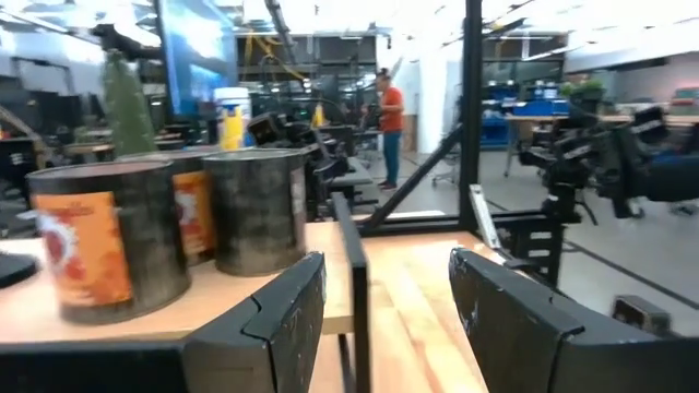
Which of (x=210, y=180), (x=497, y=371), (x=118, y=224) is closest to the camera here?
(x=497, y=371)

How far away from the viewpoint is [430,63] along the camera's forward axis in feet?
17.652

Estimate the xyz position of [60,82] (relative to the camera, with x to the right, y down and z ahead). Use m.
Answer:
(-3.591, -1.447, 4.304)

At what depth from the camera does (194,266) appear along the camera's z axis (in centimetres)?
28.1

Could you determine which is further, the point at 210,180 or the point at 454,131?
the point at 454,131

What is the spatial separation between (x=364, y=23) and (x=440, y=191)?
9.191ft

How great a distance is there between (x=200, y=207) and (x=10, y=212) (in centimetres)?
503.9

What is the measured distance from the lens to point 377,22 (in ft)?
16.967

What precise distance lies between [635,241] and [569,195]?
279.2 centimetres

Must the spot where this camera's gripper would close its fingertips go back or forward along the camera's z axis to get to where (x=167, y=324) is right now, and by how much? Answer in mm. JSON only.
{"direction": "forward", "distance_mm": 91}

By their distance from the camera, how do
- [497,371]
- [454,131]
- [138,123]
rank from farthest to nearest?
[454,131] > [138,123] > [497,371]

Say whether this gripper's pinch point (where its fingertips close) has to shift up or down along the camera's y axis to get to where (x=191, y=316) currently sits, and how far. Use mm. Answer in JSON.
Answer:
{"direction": "down", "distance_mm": 50}

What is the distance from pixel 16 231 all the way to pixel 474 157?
4.436 m

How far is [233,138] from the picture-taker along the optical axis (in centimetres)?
117.7

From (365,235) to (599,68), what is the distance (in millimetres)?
5813

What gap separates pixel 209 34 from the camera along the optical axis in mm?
1250

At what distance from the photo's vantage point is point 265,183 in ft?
0.826

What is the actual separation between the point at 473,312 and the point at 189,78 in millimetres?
1182

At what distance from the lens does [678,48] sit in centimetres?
461.4

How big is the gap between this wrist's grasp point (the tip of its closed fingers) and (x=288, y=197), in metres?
0.169

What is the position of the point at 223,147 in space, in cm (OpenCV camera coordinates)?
(-43.5, -17.6, 119.1)

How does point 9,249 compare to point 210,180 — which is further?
point 9,249

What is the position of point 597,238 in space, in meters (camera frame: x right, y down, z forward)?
(2.104, 0.331, 2.999)

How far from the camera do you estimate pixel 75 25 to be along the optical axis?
4.454 meters

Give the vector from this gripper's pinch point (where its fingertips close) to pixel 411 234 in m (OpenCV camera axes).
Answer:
(0.122, 0.058, 0.686)

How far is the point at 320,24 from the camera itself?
200.43 inches

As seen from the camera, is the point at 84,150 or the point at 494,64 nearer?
the point at 84,150
